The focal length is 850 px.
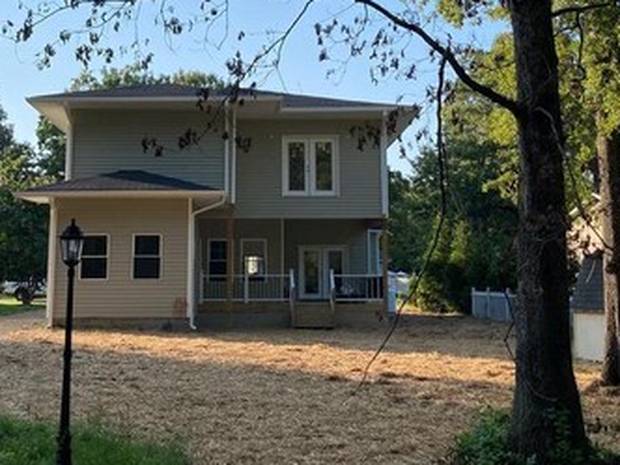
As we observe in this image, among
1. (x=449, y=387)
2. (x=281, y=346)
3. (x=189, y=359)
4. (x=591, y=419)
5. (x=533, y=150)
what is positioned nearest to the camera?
(x=533, y=150)

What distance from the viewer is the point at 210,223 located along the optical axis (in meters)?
24.3

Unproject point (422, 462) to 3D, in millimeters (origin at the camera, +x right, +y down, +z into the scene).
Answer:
(955, 1945, 7448)

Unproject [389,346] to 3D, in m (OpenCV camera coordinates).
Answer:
(1.67, 2.40, 18.37)

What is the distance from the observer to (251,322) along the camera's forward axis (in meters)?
22.6

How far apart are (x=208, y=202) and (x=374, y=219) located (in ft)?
15.9

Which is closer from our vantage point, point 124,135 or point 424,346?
point 424,346

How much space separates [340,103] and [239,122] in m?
2.86

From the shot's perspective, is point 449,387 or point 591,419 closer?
point 591,419

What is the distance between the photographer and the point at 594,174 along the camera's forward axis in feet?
44.9

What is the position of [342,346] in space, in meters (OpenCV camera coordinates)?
(0.65, 2.30, 17.54)

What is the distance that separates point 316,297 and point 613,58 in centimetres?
1559

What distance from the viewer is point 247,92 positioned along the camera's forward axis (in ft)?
22.4

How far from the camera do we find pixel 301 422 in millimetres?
9153

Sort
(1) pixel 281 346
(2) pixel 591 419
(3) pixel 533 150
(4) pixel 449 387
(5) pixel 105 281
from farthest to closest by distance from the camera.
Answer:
(5) pixel 105 281
(1) pixel 281 346
(4) pixel 449 387
(2) pixel 591 419
(3) pixel 533 150

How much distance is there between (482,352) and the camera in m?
17.6

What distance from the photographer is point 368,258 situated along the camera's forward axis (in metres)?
26.4

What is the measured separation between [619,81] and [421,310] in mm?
23239

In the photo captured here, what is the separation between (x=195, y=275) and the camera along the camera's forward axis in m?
22.1

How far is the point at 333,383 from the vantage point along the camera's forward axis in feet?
40.0

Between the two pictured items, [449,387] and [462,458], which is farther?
[449,387]

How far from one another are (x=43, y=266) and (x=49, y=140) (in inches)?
305

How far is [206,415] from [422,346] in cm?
983
